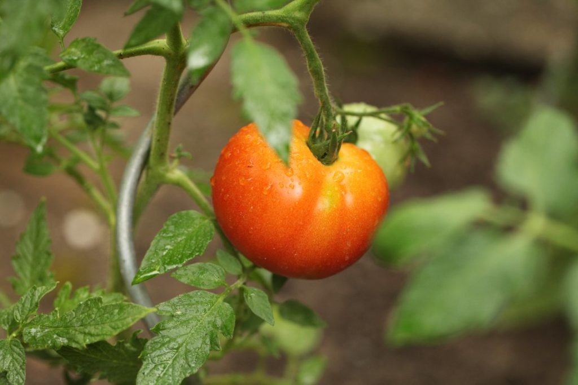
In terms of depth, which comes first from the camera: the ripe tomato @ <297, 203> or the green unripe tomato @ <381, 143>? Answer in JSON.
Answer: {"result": "ripe tomato"}
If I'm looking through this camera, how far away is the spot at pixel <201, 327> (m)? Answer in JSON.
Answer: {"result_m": 0.366}
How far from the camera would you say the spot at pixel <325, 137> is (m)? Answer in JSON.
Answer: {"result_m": 0.395}
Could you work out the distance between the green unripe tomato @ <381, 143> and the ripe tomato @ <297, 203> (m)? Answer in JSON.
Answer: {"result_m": 0.078}
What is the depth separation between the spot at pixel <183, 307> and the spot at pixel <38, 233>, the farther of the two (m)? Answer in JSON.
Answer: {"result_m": 0.060}
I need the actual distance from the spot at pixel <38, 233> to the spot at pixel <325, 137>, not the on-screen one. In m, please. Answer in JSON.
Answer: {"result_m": 0.140}
